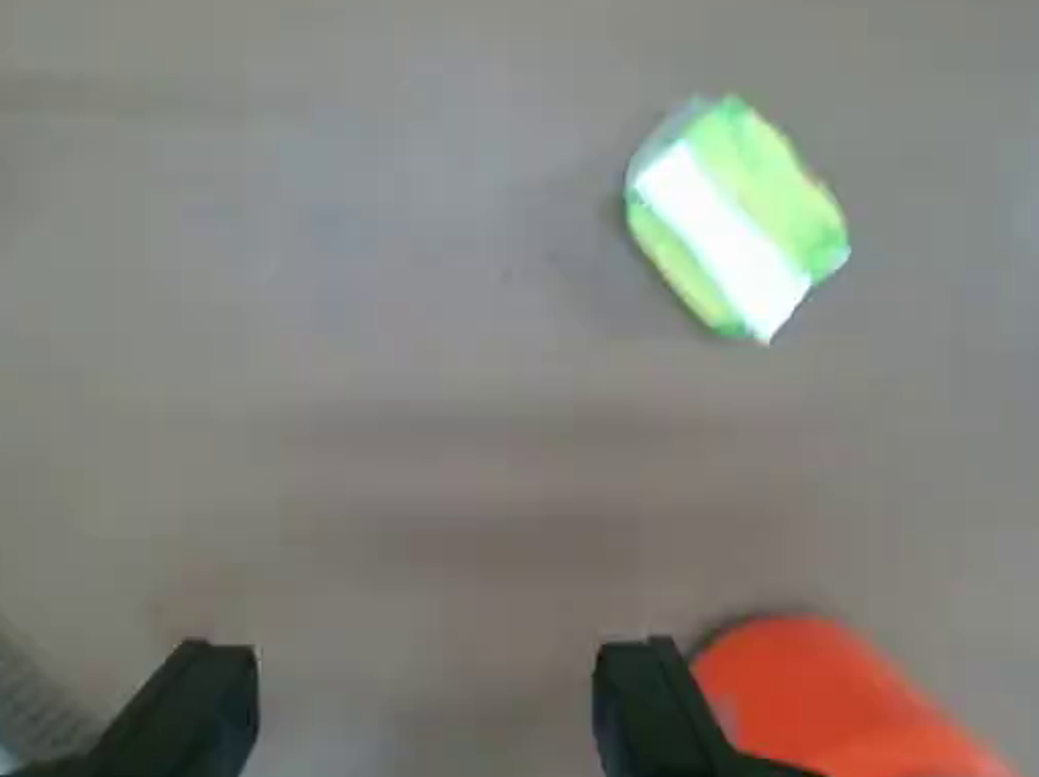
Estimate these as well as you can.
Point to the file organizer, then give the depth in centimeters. not found
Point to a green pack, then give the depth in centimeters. (x=735, y=217), 50.5 cm
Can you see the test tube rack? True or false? false
